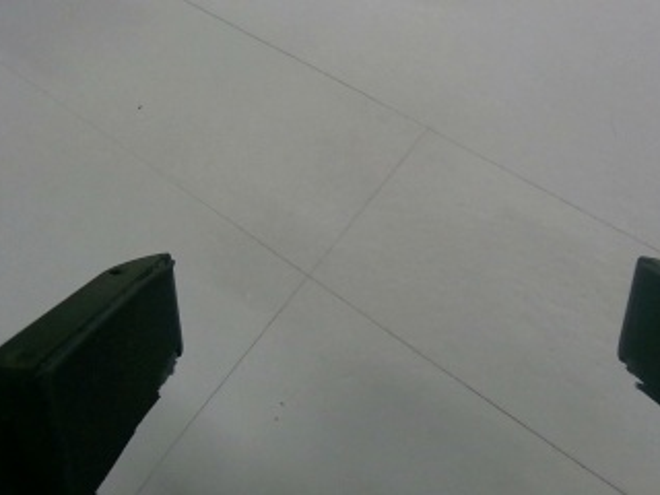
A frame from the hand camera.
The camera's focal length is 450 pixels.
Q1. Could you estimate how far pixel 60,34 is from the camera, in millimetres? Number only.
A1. 261

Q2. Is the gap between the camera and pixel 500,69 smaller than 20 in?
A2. Yes

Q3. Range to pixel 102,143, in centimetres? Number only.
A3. 22.7

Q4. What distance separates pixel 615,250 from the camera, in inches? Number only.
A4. 7.2

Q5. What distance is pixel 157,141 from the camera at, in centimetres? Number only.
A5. 22.5

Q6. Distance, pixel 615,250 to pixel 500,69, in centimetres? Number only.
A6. 10.8

